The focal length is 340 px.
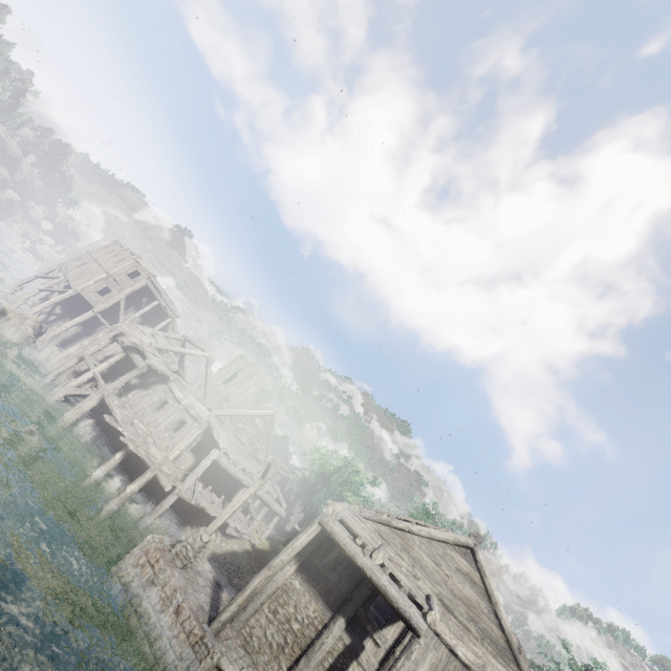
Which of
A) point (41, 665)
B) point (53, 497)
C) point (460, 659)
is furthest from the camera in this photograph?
point (53, 497)

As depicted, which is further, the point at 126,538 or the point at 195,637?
the point at 126,538

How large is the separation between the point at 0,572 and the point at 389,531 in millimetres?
12039

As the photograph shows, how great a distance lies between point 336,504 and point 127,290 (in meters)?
28.5

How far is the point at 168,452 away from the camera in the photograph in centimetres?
1803

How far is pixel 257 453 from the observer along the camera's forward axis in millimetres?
24047

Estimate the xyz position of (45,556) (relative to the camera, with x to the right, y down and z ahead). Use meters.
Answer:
(-8.07, 6.15, 9.34)

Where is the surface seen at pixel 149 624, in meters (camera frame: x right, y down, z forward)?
(-5.72, 8.88, 10.31)

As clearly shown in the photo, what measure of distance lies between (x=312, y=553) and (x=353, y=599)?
2.21 metres

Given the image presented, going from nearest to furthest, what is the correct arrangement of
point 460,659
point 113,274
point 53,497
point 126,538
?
point 460,659
point 53,497
point 126,538
point 113,274

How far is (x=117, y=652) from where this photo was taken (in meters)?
9.02

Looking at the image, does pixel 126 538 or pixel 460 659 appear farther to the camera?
pixel 126 538

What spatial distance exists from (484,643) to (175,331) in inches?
1427

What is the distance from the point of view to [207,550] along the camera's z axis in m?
18.4

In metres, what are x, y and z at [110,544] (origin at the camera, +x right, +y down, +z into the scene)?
(-8.51, 7.91, 12.70)

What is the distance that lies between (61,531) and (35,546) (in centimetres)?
166

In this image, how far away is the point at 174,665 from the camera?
31.9ft

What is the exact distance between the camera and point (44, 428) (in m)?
15.7

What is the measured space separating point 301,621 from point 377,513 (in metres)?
4.75

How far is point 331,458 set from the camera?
37219 mm

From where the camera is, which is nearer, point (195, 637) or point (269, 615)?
point (195, 637)

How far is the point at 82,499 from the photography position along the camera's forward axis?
13.5 m

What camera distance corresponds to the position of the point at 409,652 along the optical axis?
32.9 ft
